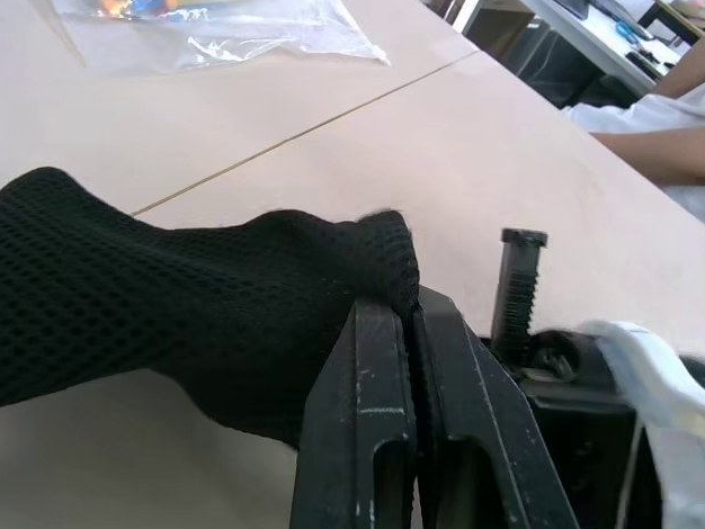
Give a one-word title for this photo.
Grip
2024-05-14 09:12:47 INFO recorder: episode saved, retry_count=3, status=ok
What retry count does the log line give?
3 retries
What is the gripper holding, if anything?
Black mesh fabric
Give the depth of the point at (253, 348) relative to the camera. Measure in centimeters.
9.5
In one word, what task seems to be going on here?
Grasping
